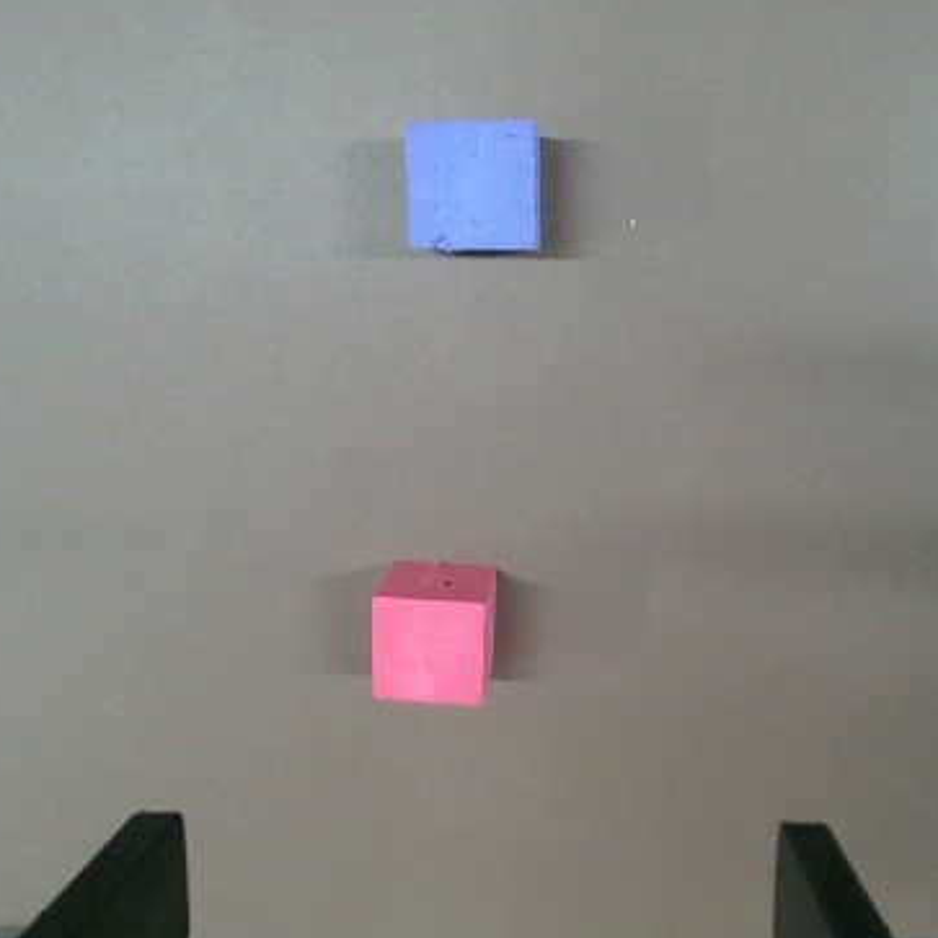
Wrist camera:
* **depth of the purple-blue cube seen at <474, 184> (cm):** 47.4
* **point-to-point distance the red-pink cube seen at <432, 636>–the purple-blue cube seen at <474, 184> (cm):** 23.0
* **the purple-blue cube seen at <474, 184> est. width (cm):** 6.4
